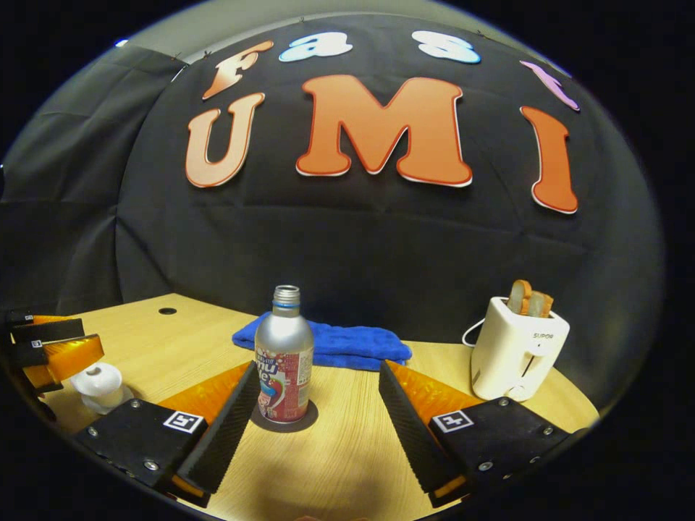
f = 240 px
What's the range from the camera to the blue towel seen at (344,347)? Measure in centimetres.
~39.2cm
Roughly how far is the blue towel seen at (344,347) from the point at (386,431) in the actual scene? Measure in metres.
~0.202m
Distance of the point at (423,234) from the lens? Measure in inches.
~17.2in
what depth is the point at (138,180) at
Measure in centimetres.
~50.2cm
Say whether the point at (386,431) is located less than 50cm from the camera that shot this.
yes
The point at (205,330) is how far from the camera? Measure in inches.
~16.2in
